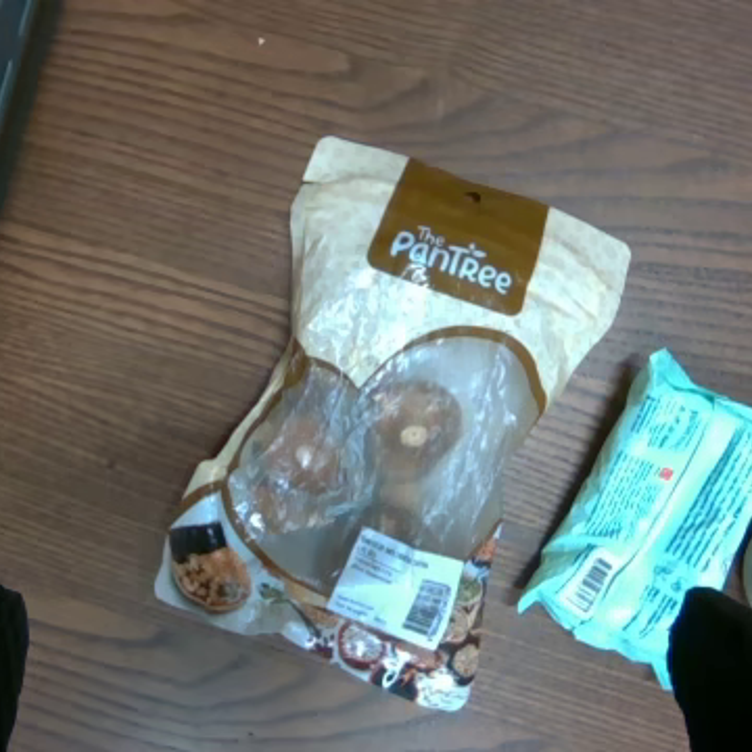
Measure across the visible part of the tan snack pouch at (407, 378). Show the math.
Actual size ~ 21.8 cm
Opposite edges: (304, 648), (482, 186)
Apparent size = sqrt((482 - 304)**2 + (648 - 186)**2) = 495 px
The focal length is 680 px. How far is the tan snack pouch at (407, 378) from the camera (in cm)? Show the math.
Depth = focal length * actual size / apparent size = 680 * 21.8 / 495 = 29.9 cm
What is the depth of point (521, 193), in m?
0.32
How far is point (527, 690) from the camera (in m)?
0.31
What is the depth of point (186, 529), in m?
0.29
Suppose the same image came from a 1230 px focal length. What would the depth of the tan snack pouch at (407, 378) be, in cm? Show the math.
Depth = focal length * actual size / apparent size = 1230 * 21.8 / 495 = 54.2 cm
